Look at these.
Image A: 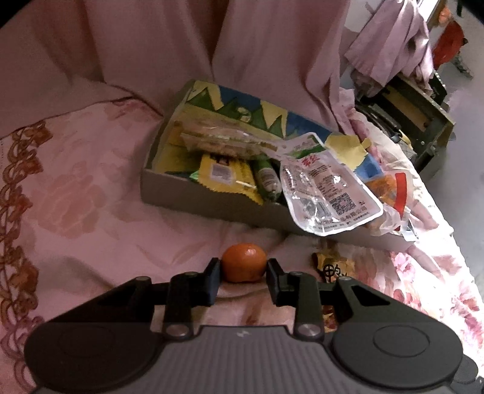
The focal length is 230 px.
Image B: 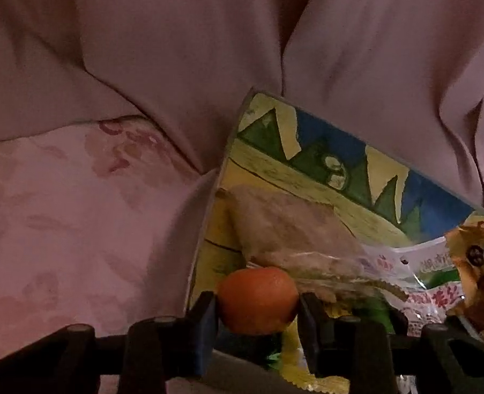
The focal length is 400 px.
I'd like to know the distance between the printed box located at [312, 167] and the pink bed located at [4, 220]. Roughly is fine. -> 25 centimeters
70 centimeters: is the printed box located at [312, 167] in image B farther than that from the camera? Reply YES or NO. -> NO
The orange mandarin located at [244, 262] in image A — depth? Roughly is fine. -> 14 centimeters
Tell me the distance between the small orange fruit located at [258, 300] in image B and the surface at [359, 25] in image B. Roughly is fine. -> 35 centimeters
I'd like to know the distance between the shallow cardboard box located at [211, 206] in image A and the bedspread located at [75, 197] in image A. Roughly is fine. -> 11 centimeters
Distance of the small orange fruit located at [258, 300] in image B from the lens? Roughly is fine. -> 13 centimeters
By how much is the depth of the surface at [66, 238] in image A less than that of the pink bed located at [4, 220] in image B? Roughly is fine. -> 6 centimeters
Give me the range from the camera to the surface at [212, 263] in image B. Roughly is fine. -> 22 centimeters
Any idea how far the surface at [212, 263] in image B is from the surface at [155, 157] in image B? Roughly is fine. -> 8 centimeters
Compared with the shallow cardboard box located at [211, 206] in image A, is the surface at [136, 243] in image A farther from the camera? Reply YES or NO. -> NO
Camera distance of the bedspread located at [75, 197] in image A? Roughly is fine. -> 14 centimeters
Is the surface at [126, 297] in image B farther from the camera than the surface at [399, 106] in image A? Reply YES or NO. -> NO
